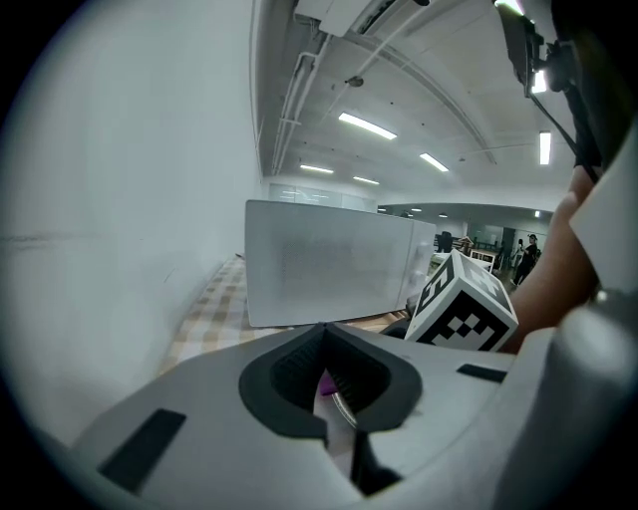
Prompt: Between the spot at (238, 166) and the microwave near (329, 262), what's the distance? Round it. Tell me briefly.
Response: Roughly 153 cm in a straight line.

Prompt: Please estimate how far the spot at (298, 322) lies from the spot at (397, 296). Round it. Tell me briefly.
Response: Approximately 26 cm.

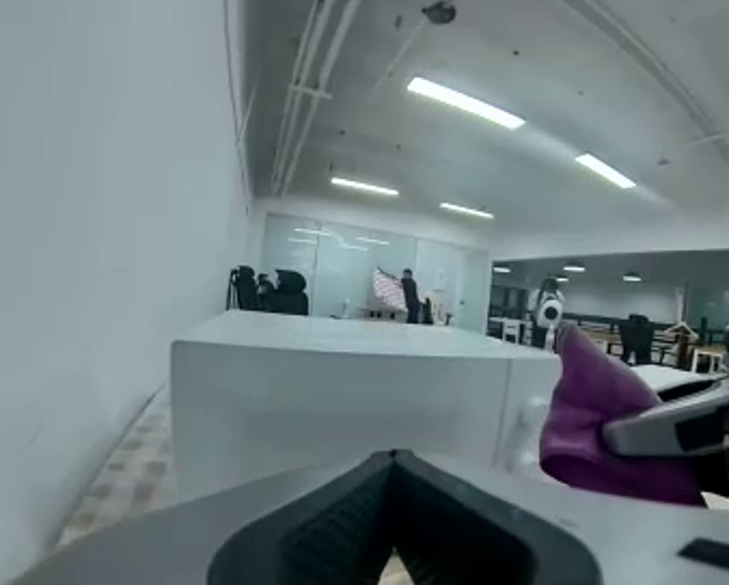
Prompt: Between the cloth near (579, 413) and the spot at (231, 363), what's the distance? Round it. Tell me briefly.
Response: Roughly 28 cm in a straight line.

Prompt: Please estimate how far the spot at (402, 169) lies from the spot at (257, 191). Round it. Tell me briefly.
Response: Approximately 260 cm.

